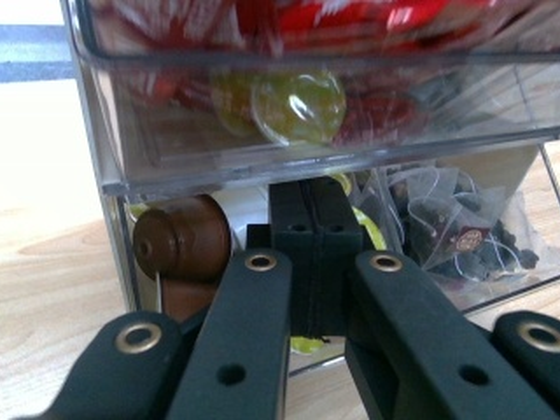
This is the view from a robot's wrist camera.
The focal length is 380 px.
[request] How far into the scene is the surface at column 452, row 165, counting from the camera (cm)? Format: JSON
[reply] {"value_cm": 25.4}
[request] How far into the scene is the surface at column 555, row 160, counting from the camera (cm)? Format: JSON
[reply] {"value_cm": 45.5}
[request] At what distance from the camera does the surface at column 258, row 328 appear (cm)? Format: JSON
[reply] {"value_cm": 6.0}
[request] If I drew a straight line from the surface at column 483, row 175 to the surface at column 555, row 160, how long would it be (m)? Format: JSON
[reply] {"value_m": 0.278}
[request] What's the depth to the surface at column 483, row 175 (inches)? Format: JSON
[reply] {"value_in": 10.1}
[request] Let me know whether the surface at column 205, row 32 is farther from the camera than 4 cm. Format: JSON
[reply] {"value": true}
